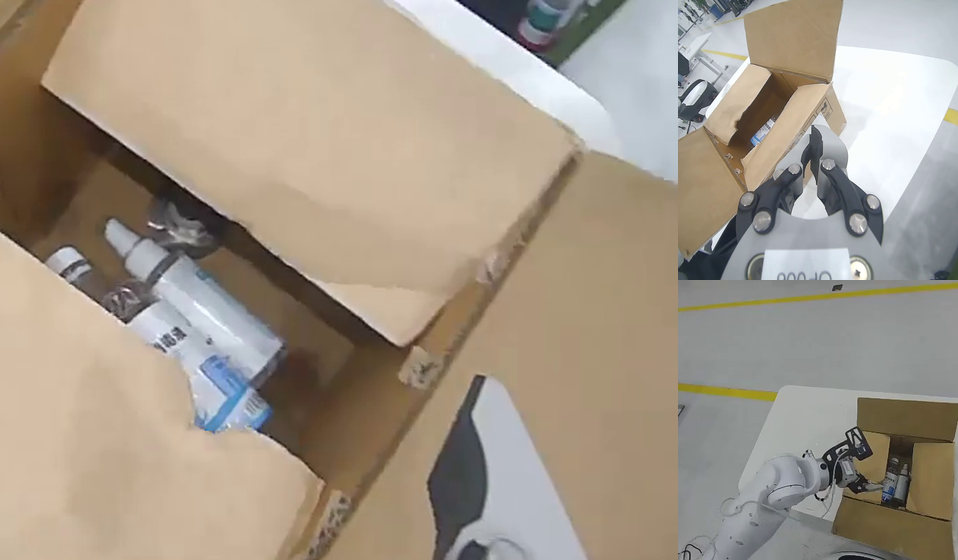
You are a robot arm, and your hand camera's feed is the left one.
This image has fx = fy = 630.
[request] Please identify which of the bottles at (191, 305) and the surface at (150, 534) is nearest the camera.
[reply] The surface at (150, 534)
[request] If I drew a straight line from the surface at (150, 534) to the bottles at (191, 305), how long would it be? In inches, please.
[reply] 6.5 inches
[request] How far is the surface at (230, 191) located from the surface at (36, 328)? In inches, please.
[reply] 4.7 inches
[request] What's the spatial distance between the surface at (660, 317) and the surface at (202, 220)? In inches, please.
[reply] 9.9 inches
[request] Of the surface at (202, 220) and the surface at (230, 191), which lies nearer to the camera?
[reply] The surface at (230, 191)
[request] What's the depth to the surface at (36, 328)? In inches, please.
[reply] 8.8 inches
